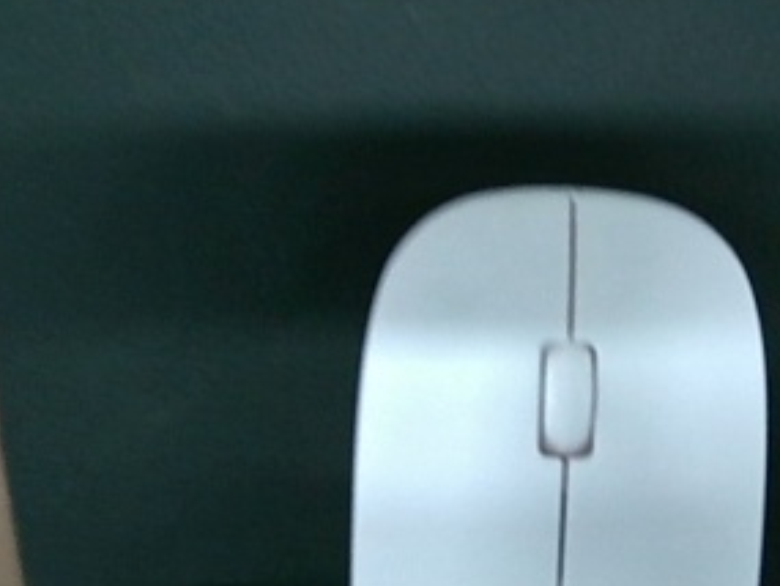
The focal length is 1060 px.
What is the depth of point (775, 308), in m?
0.163
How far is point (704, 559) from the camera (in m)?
0.147
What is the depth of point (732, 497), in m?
0.146
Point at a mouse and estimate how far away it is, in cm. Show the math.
Pixel: (565, 357)
Endpoints: (351, 524), (761, 536)
Span in the image = sqrt((761 - 351)^2 + (536 - 524)^2) = 410 px
True span ≈ 5.7 cm
Depth = focal length * true span / span in the image = 1060 * 5.7 / 410 = 14.7 cm
